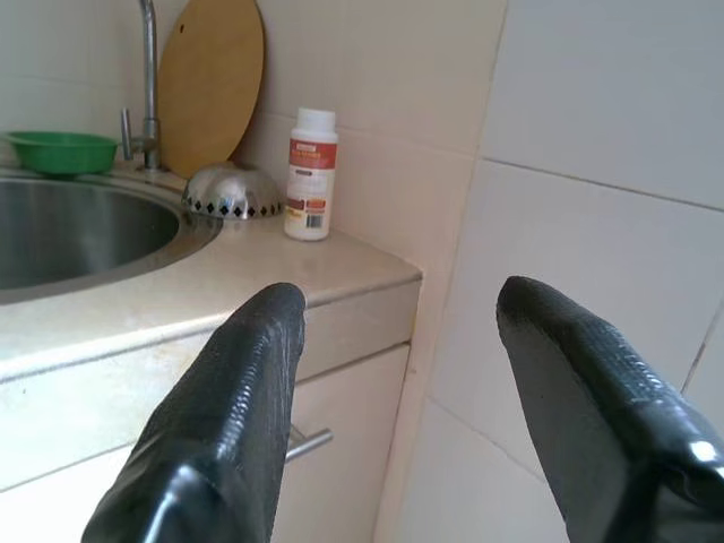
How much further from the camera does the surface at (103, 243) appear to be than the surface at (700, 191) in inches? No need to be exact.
around 12 in

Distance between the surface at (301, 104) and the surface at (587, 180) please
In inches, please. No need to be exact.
around 14 in

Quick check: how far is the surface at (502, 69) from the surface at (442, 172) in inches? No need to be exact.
around 4 in

